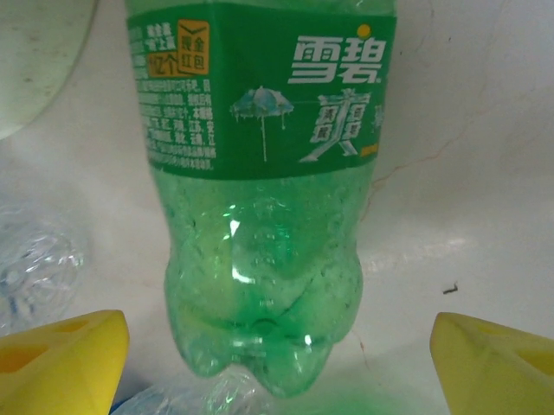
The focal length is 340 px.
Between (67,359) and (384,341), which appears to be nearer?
(67,359)

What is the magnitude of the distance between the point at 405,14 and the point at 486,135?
4.6 centimetres

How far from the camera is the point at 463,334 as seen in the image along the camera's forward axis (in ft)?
0.262

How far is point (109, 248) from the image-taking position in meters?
0.164

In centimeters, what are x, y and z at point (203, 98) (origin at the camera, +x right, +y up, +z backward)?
(-1.5, 2.3, -7.1)

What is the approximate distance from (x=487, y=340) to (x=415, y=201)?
0.185ft

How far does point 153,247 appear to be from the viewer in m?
0.157

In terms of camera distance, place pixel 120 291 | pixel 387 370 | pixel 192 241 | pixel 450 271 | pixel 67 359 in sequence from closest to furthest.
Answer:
1. pixel 67 359
2. pixel 192 241
3. pixel 450 271
4. pixel 387 370
5. pixel 120 291

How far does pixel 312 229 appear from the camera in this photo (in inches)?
3.56

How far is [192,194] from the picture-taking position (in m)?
0.082

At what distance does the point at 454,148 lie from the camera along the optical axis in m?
0.111

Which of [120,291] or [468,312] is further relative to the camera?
[120,291]

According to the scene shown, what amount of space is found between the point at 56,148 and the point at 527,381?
0.177 metres

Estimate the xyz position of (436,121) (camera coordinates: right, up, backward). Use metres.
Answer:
(0.052, 0.028, -0.110)

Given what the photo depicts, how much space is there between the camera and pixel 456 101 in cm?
10.6

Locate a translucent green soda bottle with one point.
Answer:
(269, 217)

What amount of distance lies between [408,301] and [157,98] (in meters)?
0.118

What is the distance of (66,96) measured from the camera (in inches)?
5.45
